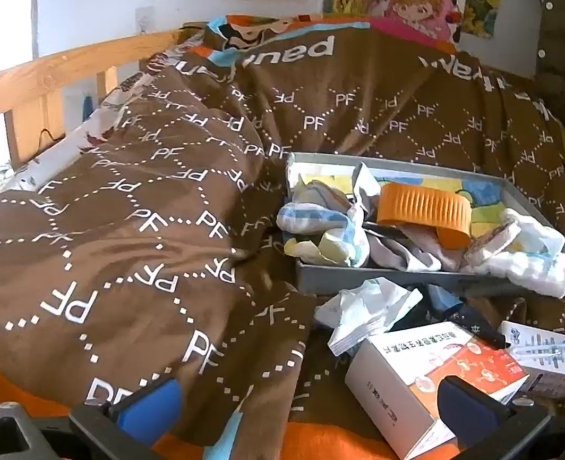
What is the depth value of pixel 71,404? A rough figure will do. 19 centimetres
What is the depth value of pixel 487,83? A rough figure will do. 72 centimetres
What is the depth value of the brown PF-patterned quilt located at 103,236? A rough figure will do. 27 centimetres
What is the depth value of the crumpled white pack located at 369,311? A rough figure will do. 27 centimetres
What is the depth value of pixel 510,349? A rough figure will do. 29 centimetres
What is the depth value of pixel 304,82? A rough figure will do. 68 centimetres
